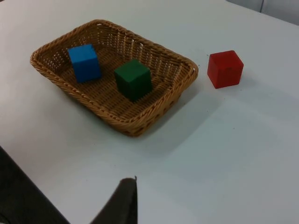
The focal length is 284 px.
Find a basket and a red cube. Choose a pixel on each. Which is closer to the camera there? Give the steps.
Basket: pixel (140, 126), depth: about 46.0 cm
Red cube: pixel (225, 68), depth: about 52.4 cm
Compare the depths: 46.0 < 52.4
Closer: basket
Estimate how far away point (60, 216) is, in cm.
40.3
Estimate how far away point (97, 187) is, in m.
0.43
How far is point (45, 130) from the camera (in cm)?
50.9
